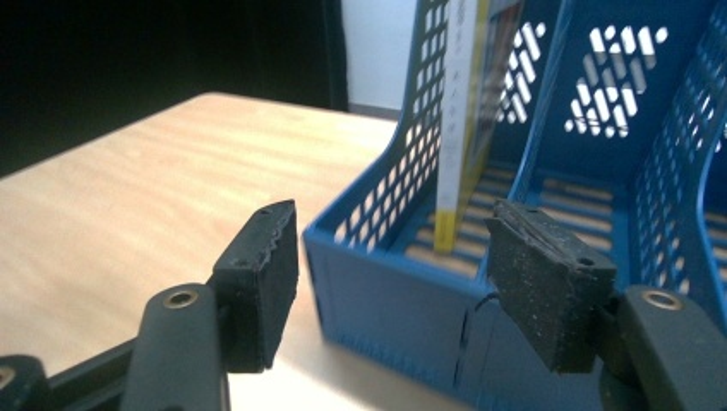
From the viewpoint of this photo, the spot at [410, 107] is 10 inches away.
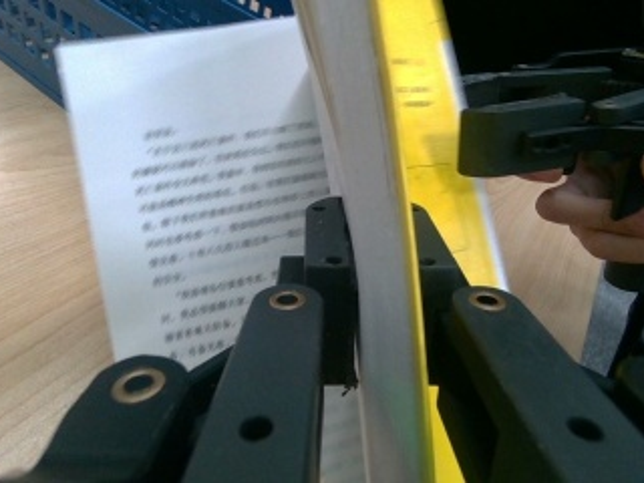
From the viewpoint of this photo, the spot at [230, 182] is 6 inches away.
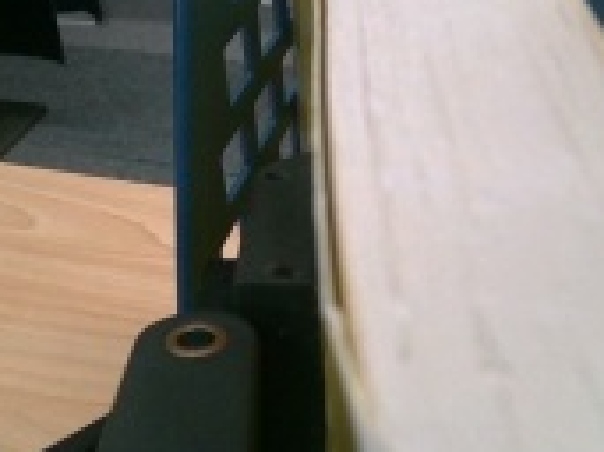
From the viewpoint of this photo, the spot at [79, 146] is 61 inches away.
